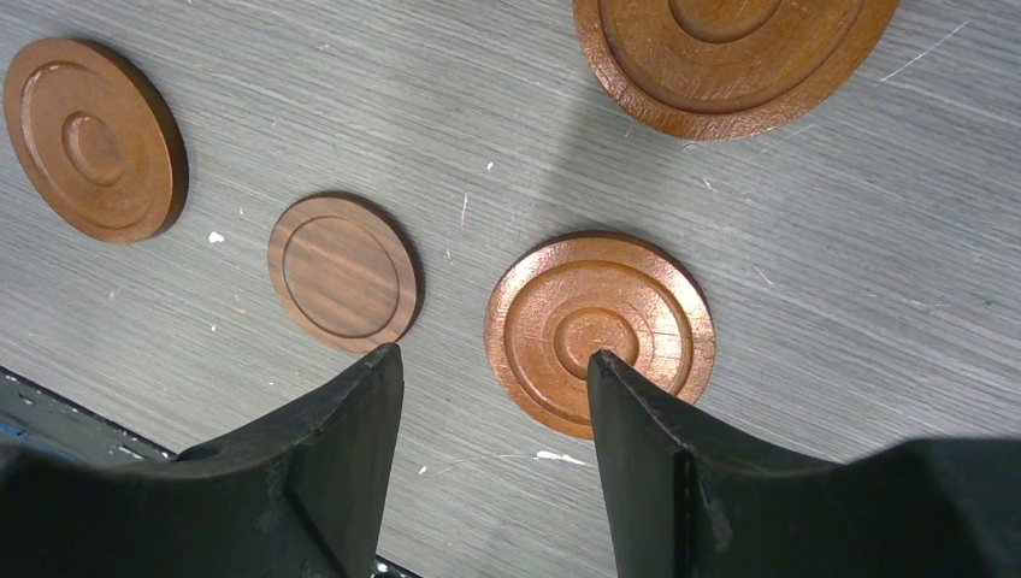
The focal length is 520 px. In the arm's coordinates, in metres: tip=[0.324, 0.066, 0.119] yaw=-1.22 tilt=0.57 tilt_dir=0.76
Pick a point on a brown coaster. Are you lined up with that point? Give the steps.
Brown coaster: at (597, 294)
Spot straight below the gripper: (549, 260)
Error right in the picture: about 0.023 m
Error up in the picture: about -0.015 m
Picture right, in the arm's axes = (cos(yaw), sin(yaw)) = (cos(-1.22), sin(-1.22)) = (0.344, -0.939)
Picture up, in the arm's axes = (-sin(yaw), cos(yaw)) = (0.939, 0.344)
Move = error right * picture right + error up * picture up = 0.023 * (0.344, -0.939) + (-0.015) * (0.939, 0.344) = (-0.006, -0.027) m
Target = tip + move = (0.324, 0.066) + (-0.006, -0.027) = (0.318, 0.039) m
Distance to move = sqrt((-0.006)^2 + (-0.027)^2) = 0.028 m
Lined up (within 0.02 m)? 0.028 >= 0.02, so no
